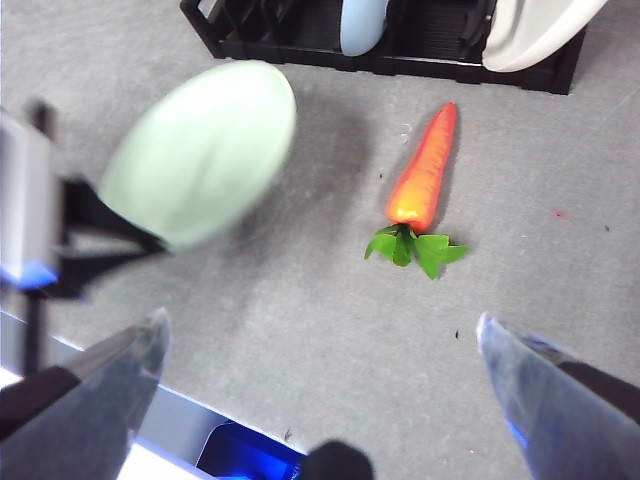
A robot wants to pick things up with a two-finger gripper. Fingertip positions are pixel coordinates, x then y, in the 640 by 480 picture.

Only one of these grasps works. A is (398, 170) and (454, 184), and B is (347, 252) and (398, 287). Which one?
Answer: A

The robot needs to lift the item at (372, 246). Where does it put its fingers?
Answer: [[394, 175], [454, 193]]

